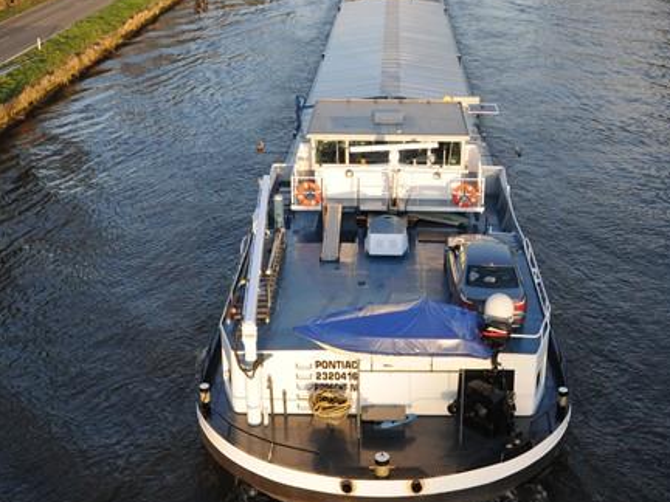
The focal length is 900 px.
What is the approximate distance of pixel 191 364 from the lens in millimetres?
27271

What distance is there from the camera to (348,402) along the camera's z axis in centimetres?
2148

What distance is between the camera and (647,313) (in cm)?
2885

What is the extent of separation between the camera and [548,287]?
1204 inches

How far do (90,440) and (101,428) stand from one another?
0.53 metres

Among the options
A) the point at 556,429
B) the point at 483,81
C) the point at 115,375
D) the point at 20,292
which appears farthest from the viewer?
the point at 483,81

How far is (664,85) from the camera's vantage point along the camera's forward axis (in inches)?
2104

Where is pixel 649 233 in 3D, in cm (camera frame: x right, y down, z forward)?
(1243, -70, 3448)

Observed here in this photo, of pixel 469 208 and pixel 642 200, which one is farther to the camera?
pixel 642 200

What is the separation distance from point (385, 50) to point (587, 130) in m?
12.6

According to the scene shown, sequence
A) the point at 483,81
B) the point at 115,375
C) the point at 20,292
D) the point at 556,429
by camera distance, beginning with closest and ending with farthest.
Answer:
1. the point at 556,429
2. the point at 115,375
3. the point at 20,292
4. the point at 483,81

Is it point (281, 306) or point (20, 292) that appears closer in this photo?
point (281, 306)

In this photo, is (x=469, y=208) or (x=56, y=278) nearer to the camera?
(x=469, y=208)

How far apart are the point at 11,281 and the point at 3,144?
15.8m

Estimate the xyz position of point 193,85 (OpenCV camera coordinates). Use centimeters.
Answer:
(-873, -1027, 5626)

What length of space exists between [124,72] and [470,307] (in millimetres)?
43035

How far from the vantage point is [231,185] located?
40.4 m

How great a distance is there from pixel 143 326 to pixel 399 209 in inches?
354

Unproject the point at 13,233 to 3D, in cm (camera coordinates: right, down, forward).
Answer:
(-1256, -73, 3653)

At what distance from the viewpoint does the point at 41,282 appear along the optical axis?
107ft

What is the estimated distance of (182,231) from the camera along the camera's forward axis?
35964 millimetres

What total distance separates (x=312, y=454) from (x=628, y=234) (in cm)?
1901

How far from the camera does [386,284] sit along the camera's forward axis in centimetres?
2451
